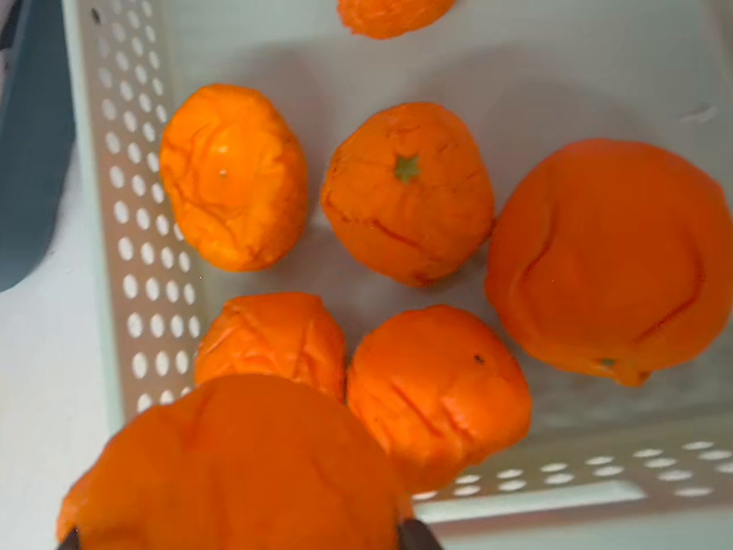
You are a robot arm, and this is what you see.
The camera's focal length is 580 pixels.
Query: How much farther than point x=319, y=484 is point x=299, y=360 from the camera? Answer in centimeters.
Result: 13.3 cm
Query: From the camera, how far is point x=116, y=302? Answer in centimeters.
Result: 20.7 cm
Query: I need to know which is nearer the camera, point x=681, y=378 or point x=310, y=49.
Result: point x=681, y=378
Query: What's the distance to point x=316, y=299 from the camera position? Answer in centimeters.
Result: 23.2 cm
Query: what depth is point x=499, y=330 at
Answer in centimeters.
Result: 25.1 cm
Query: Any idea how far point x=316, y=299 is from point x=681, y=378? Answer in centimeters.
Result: 13.7 cm
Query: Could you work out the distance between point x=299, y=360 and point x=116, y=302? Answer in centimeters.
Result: 7.2 cm
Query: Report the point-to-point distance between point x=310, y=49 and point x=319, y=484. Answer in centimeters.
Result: 24.7 cm
